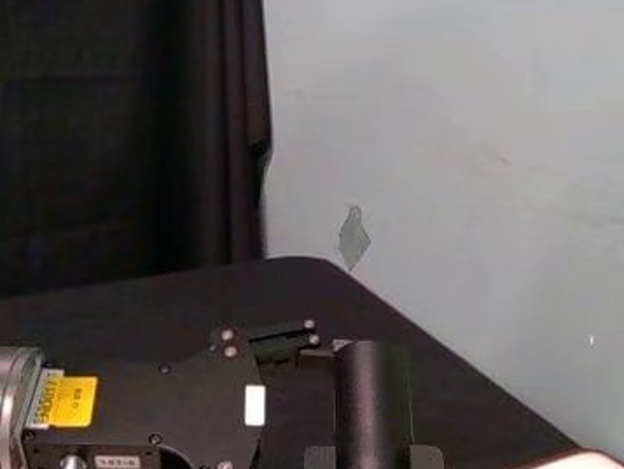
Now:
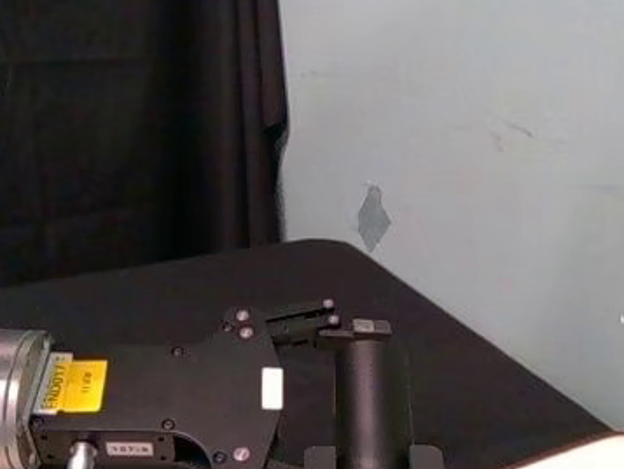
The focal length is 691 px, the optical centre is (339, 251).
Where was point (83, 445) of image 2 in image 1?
[72, 458]
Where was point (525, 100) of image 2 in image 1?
[501, 128]
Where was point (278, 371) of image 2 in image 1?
[261, 389]
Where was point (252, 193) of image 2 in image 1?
[236, 209]
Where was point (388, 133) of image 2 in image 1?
[370, 155]
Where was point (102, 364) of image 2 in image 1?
[92, 381]
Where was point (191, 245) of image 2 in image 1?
[174, 260]
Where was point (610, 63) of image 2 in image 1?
[582, 96]
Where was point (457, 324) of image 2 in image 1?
[434, 342]
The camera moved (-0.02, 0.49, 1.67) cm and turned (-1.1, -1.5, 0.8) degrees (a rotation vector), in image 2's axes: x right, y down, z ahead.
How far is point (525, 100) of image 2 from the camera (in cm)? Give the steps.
Match in image 1: (501, 128)
Lens distortion: small
With the camera's turn undone = (501, 128) rotated by (1.1, 1.5, -0.8) degrees = (519, 111)
Shift in y = 111 − 100 = 11 px
Pixels from centre = 111 − 251 = -140 px
Depth = (focal length × move down − pixels from centre × move ahead) ÷ shift = (691 × 0.49 − (-140) × 1.67) ÷ 11 = (338.59 − (-233.8)) ÷ 11 = 572.39 ÷ 11 = 52.0 cm
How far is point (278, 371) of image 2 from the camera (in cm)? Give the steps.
Match in image 1: (261, 389)
Lens distortion: small
With the camera's turn undone = (261, 389) rotated by (1.1, 1.5, -0.8) degrees = (281, 376)
Shift in y = 376 − 371 = 5 px, too small to triangulate
Depth by eye ≈ 28.6 cm
